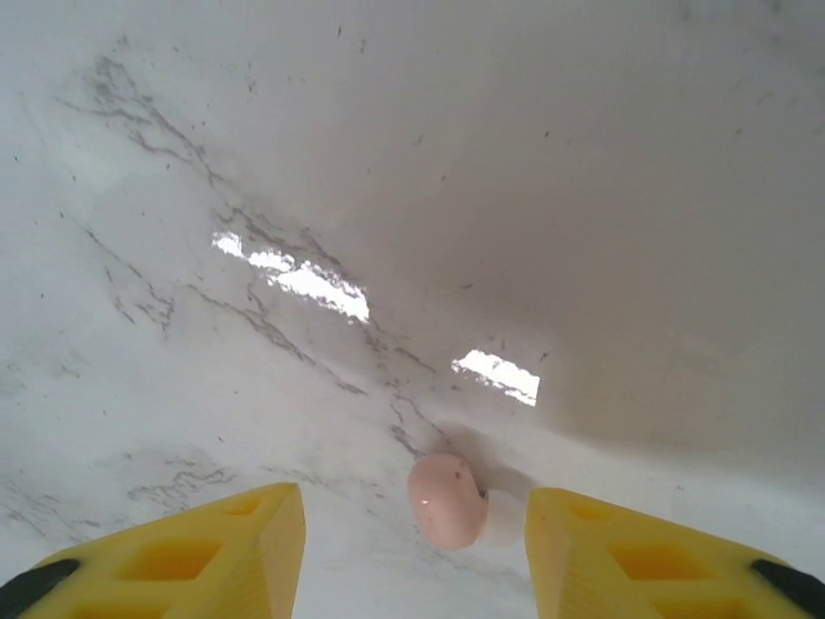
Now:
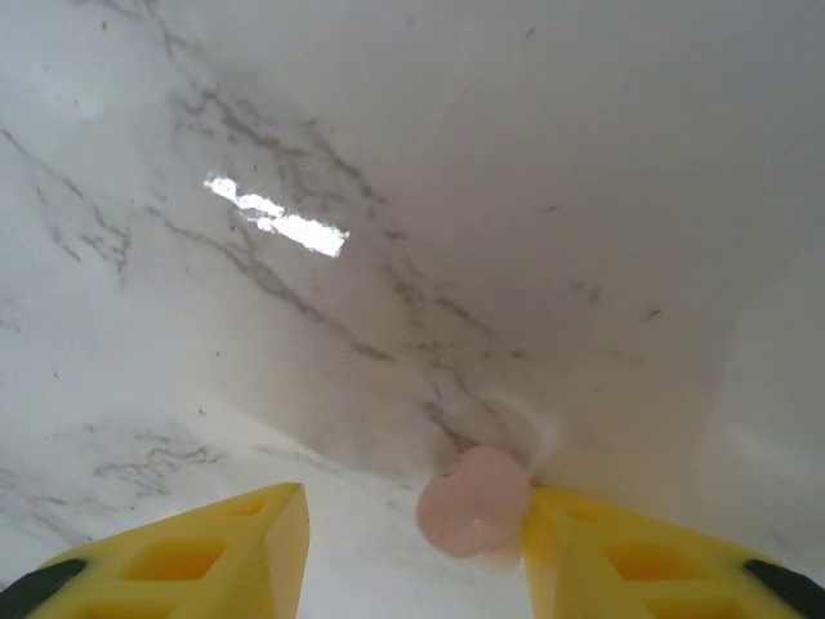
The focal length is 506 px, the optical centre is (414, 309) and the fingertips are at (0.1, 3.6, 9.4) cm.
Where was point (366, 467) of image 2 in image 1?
[349, 480]
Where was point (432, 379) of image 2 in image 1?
[395, 408]
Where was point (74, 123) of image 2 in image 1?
[138, 226]
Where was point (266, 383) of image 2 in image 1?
[272, 414]
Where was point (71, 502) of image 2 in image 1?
[104, 523]
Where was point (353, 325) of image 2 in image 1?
[337, 368]
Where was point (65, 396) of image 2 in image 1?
[109, 429]
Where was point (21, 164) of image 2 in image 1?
[97, 254]
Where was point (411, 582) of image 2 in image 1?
[389, 581]
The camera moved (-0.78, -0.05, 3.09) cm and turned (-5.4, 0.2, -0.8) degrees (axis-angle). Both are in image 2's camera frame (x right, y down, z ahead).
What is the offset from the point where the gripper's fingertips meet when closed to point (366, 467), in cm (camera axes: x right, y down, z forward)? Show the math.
Match in image 1: (349, 480)
Lens distortion: small
Corrected for the turn = (349, 480) rotated by (5.4, -0.2, 0.8) degrees = (347, 428)
Shift in y = 428 − 467 = -39 px
Pixels from centre = 428 − 309 = 119 px
Depth = (focal length × move down − pixels from centre × move ahead) / shift = (506 × (-0.05) − 119 × 3.09) / (-39) = (-25.3 − 367.71) / (-39) = -393.01 / (-39) = 10.1 cm
Right of the camera = (x − centre x) × depth / focal length = (366 − 414) × 10.1 / 506 = -1.0 cm
Down from the camera = (y − centre y) × depth / focal length = (467 − 309) × 10.1 / 506 = 3.2 cm
Offset = (right, down, depth) − fingertips = (-1.0, 3.2, 10.1) − (0.1, 3.6, 9.4) = (-1.1, -0.4, 0.7) cm
Would closing now pinch that exact spot? maybe
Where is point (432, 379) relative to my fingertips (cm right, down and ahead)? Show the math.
Match in image 1: (395, 408)
Lens distortion: small
Corrected for the turn = (395, 408) rotated by (5.4, -0.2, 0.8) degrees = (392, 359)
Shift in x = 392 − 432 = -40 px
Pixels from centre = 392 − 414 = -22 px
Depth = (focal length × move right − pixels from centre × move ahead) / shift = (506 × (-0.78) − (-22) × 3.09) / (-40) = (-394.68 − (-67.98)) / (-40) = -326.7 / (-40) = 8.2 cm
Right of the camera = (x − centre x) × depth / focal length = (432 − 414) × 8.2 / 506 = 0.3 cm
Down from the camera = (y − centre y) × depth / focal length = (379 − 309) × 8.2 / 506 = 1.1 cm
Offset = (right, down, depth) − fingertips = (0.3, 1.1, 8.2) − (0.1, 3.6, 9.4) = (0.2, -2.5, -1.2) cm
Would closing now pinch that exact spot? no
